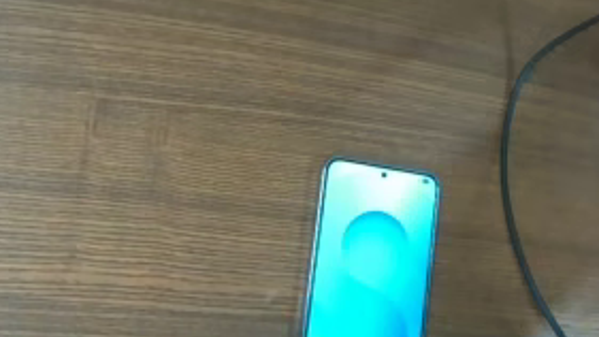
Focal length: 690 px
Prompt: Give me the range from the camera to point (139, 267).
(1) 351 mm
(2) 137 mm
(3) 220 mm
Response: (1)

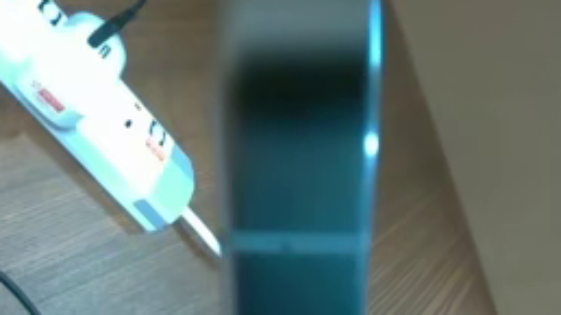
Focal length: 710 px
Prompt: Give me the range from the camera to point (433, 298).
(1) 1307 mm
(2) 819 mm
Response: (2)

